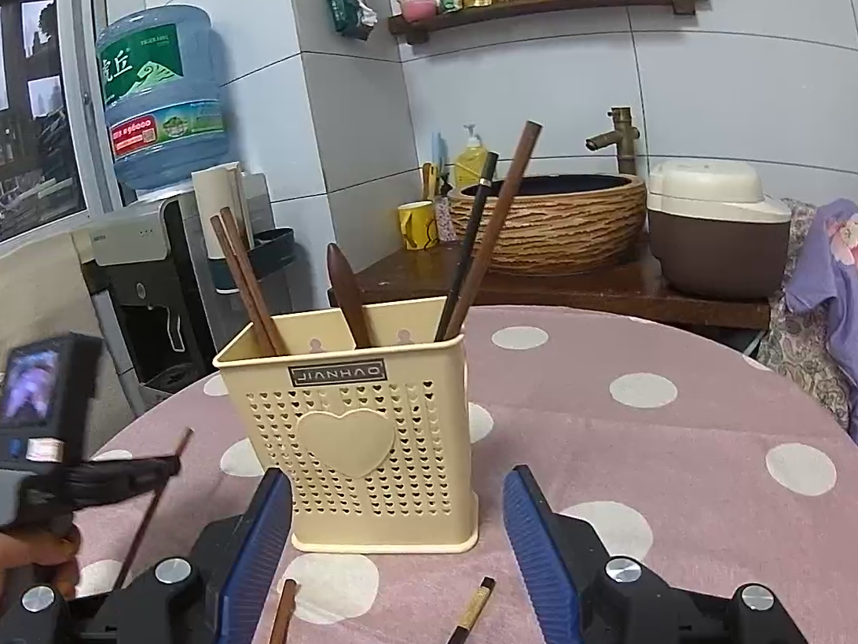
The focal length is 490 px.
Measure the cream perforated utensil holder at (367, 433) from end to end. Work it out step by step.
True size ≈ 16.7 cm
Opposite edges: (335, 309), (355, 552)
Size in the image = √((355 - 335)² + (552 - 309)²) = 244 px
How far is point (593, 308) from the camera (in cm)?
69.1
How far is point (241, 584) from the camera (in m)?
0.08
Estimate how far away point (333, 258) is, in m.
0.29
